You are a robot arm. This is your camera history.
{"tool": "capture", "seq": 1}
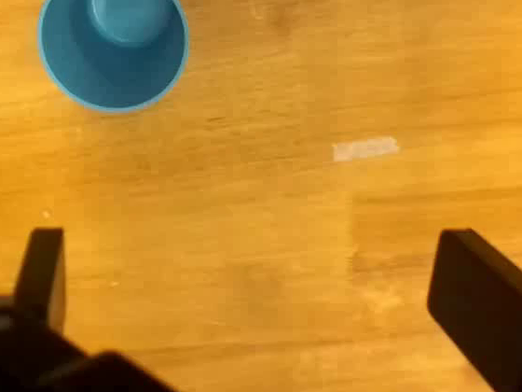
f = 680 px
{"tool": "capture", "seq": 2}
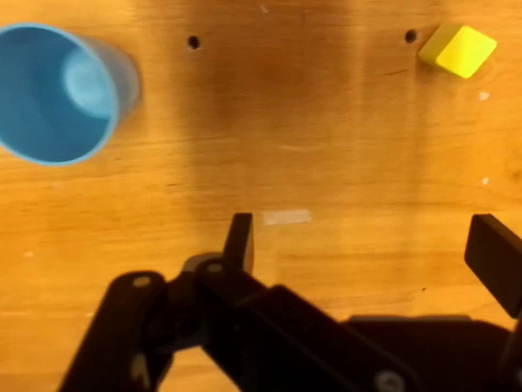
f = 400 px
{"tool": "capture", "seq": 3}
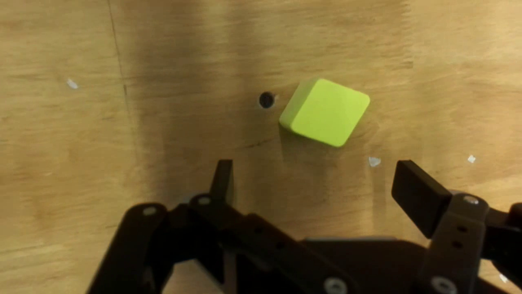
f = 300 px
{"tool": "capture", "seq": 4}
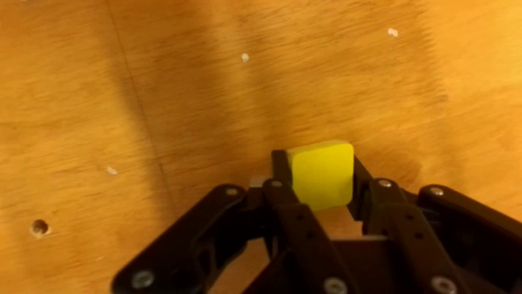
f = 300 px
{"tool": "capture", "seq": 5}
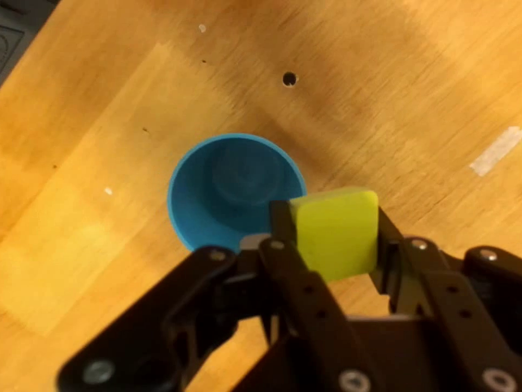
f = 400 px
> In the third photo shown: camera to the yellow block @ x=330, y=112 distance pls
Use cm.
14.4 cm
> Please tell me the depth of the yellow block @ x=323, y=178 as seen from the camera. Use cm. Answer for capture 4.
14.2 cm
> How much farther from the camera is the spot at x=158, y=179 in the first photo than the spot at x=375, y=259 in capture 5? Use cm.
36.8 cm
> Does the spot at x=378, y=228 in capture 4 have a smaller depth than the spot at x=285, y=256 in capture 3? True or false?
False
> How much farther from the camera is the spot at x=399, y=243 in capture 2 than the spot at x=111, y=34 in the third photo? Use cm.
17.4 cm
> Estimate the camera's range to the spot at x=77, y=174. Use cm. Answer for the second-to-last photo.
16.6 cm
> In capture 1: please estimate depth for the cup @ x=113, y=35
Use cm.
44.9 cm
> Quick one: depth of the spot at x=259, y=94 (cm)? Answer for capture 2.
29.8 cm
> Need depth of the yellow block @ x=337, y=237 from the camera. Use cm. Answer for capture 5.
14.4 cm
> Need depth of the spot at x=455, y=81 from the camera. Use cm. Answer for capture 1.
48.6 cm
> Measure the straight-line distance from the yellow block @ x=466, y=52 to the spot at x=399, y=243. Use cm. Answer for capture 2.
15.8 cm
